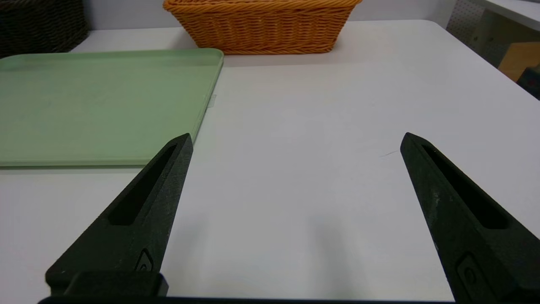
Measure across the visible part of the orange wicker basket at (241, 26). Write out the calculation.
Physical size ≈ 24.4 cm
Opposite edges: (183, 27), (342, 27)
Apparent size = 342 − 183 = 159 px
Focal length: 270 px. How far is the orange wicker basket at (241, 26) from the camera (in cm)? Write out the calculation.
Depth = focal length × physical size / apparent size = 270 × 24.4 / 159 = 41.4 cm
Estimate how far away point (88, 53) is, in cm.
45.9
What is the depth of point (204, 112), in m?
0.336
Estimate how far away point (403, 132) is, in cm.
29.3
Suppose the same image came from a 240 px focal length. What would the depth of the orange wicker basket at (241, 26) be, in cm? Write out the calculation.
Depth = focal length × physical size / apparent size = 240 × 24.4 / 159 = 36.8 cm
